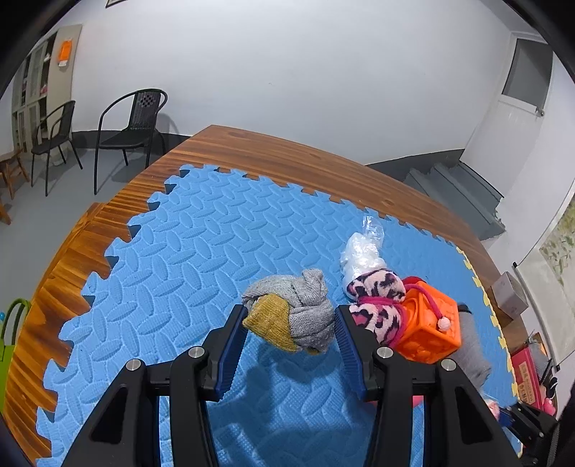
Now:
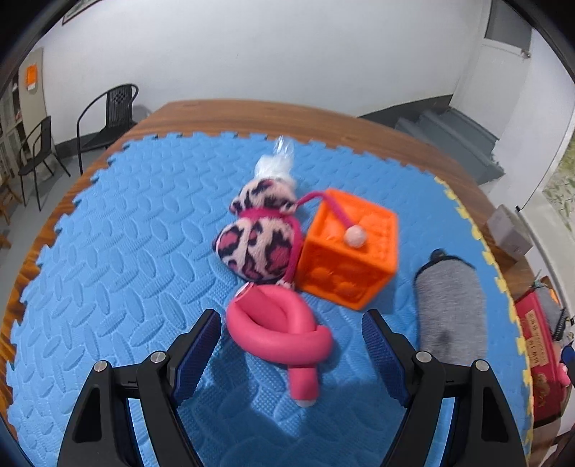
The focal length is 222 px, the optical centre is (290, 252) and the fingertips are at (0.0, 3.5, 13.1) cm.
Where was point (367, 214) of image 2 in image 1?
[442, 303]
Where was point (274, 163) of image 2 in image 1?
[368, 244]
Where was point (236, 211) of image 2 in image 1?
[352, 291]
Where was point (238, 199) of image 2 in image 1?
[361, 284]
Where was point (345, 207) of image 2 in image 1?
[434, 299]
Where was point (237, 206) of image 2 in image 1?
[360, 290]
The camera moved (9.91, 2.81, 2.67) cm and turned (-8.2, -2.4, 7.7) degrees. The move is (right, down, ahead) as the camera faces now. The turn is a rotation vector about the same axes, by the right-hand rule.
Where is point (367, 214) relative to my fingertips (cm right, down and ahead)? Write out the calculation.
Same point in image 1: (442, 303)
Lens distortion: too large to triangulate
Estimated depth ≈ 13.6 cm
Right of the camera ≈ 5.0 cm
Down from the camera ≈ -2.4 cm
From the fingertips = (right, down, depth) - fingertips = (5.0, -2.4, 13.6) - (0.0, 3.5, 13.1) = (5.0, -5.9, 0.5) cm
Is that point where the fingertips would close? no
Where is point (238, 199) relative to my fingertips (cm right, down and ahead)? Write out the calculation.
Same point in image 1: (361, 284)
Lens distortion: small
Without the rotation = (361, 284) rotated by (8.2, 2.4, -7.7) degrees = (372, 242)
Disparity in x = 372 - 238 = 134 px
Pixels from centre = 372 - 290 = 82 px
Depth = (focal length · move right - pixels from centre · move ahead) / disparity = (222 · 9.91 - 82 · 2.67) / 134 = (2200.02 - 218.94) / 134 = 1981.08 / 134 = 14.8 cm
Right of the camera ≈ -3.7 cm
Down from the camera ≈ -3.7 cm
From the fingertips = (right, down, depth) - fingertips = (-3.7, -3.7, 14.8) - (0.0, 3.5, 13.1) = (-3.7, -7.2, 1.7) cm
Is that point where the fingertips would close? no
